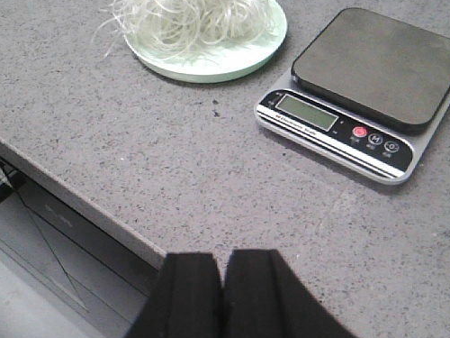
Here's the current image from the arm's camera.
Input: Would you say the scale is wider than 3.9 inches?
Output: Yes
